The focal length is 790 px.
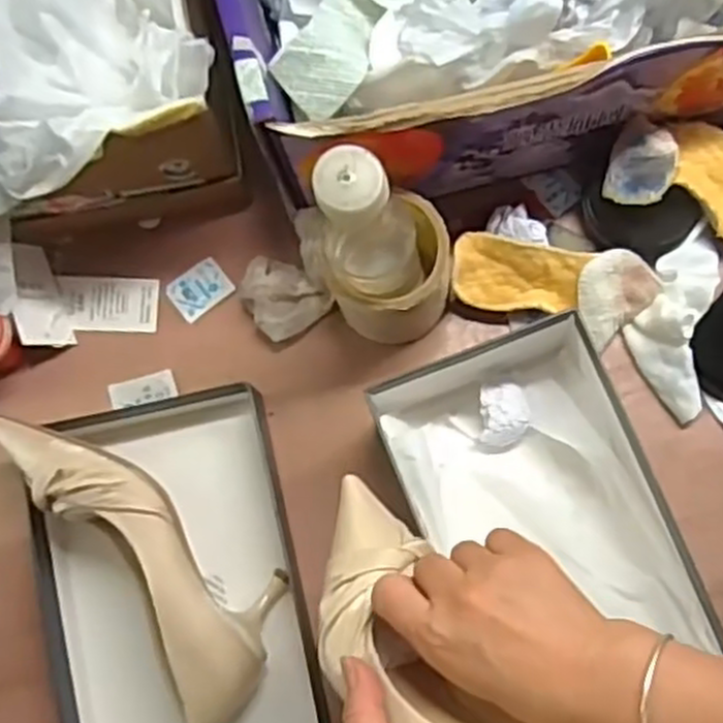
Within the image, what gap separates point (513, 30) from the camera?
1.800ft

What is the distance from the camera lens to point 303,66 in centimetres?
57.9

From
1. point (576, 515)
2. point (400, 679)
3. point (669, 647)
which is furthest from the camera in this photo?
point (576, 515)

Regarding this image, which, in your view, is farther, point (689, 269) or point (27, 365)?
point (27, 365)

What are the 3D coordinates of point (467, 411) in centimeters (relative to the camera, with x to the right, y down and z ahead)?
(8.3, 4.0, 59.5)

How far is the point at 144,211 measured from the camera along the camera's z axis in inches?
26.58

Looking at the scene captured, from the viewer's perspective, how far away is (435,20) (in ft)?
1.761

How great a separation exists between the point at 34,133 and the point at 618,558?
17.98 inches

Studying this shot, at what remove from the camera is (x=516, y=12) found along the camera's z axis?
0.542 meters

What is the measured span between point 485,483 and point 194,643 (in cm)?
22.3

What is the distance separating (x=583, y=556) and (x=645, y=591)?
0.051m

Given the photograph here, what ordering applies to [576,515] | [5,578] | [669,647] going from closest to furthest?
1. [669,647]
2. [576,515]
3. [5,578]

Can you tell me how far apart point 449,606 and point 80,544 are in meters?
0.357

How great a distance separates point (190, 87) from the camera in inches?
21.20

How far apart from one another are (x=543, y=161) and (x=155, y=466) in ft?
1.212

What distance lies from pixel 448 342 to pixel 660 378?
0.168 metres

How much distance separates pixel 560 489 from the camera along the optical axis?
0.561 m

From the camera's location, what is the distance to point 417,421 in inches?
23.38

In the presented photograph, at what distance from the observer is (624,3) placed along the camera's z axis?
557 millimetres

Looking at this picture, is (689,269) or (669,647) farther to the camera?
(689,269)

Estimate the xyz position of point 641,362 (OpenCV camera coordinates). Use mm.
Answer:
(221, 1, 592)

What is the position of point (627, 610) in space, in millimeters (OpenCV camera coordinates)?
(189, 177, 519)
